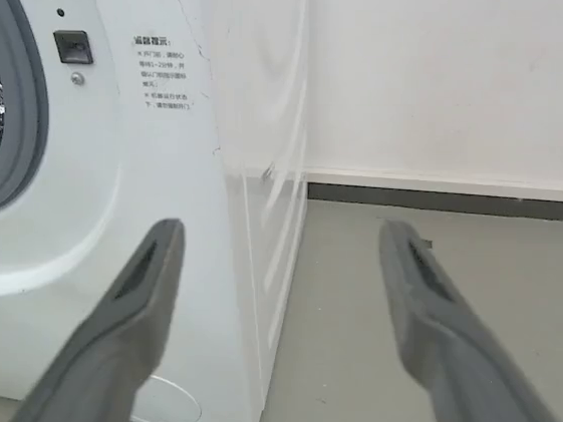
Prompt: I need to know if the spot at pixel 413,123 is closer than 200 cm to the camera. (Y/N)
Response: Y

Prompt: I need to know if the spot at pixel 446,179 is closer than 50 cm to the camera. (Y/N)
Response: N

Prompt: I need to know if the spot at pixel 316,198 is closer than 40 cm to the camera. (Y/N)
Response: N

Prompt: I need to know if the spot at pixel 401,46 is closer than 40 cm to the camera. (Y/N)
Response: N

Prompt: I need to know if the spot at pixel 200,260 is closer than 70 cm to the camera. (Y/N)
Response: Y

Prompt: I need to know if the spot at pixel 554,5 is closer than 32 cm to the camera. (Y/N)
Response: N

